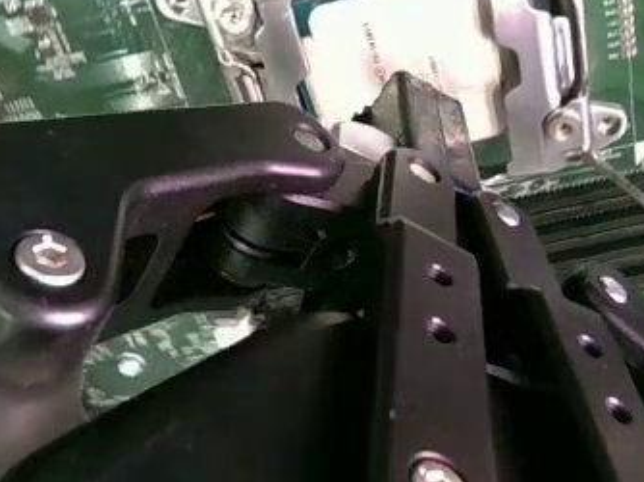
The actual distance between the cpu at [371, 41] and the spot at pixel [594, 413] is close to 108 millimetres.
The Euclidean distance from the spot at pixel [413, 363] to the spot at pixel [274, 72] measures 112 millimetres.
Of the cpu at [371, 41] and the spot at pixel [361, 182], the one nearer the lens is the spot at pixel [361, 182].
